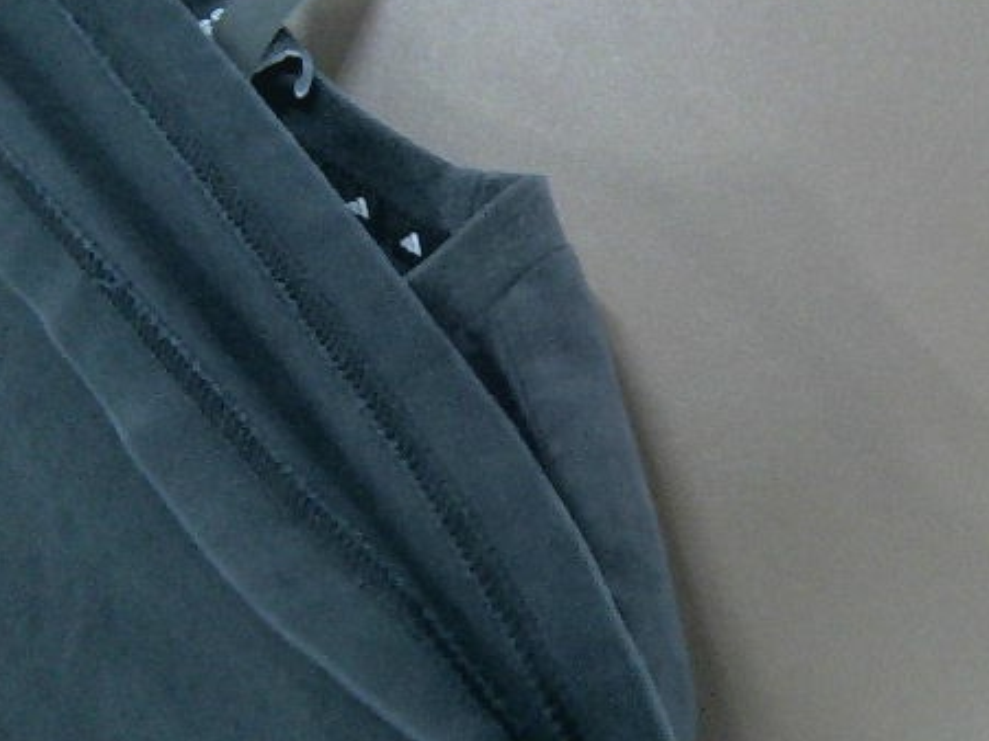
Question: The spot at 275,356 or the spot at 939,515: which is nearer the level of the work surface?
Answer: The spot at 939,515.

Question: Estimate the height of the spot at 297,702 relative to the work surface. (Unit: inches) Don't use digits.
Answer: One inch.

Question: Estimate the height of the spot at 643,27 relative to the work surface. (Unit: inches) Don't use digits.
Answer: Zero inches.

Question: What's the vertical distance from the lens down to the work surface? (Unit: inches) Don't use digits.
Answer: Nine inches.

